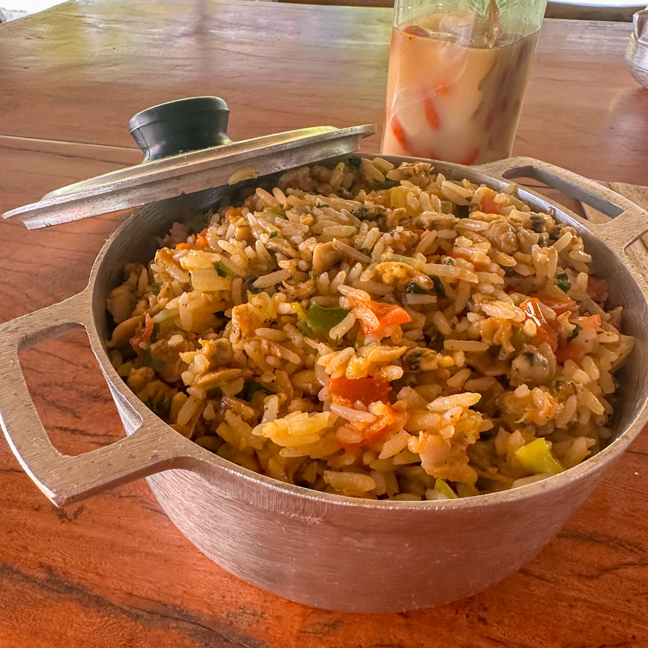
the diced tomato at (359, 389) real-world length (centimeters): 2.0
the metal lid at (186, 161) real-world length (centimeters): 13.6
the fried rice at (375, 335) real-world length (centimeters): 17.5
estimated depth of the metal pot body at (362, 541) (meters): 0.243
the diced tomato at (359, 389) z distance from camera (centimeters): 28.0
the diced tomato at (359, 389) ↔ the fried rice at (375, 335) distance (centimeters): 1.9
